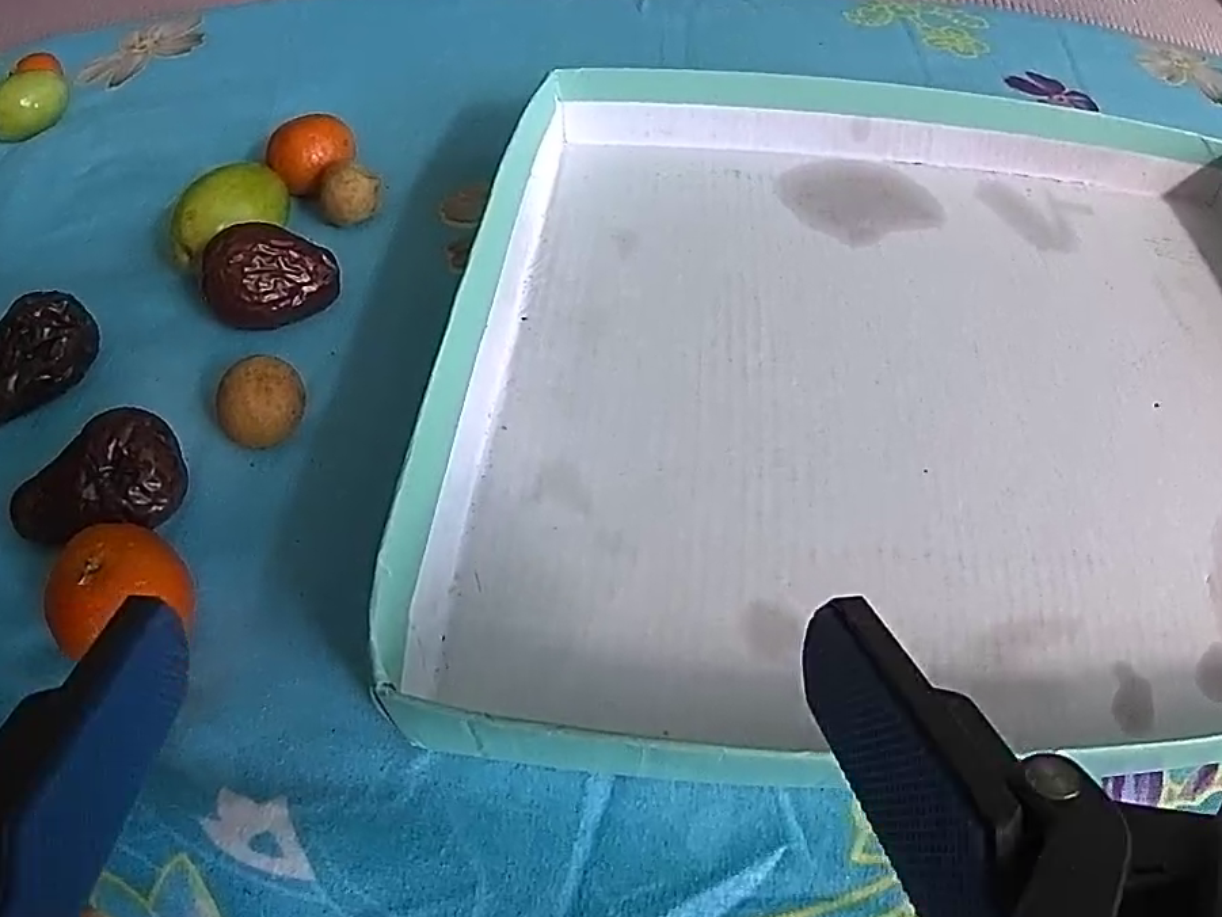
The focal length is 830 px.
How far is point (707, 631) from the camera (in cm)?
17.5
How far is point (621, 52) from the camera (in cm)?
35.9
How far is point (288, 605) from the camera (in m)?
0.20
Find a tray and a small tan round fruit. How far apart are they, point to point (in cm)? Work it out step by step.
Tray: at (1032, 379), depth ≈ 20.4 cm
Small tan round fruit: at (257, 396), depth ≈ 22.0 cm
Difference across the image ≈ 22.0 cm
Depth difference = 22.0 − 20.4 = 1.6 cm
Total distance = √(difference across the image² + depth difference²) = √(22.0² + 1.6²) = 22.1 cm
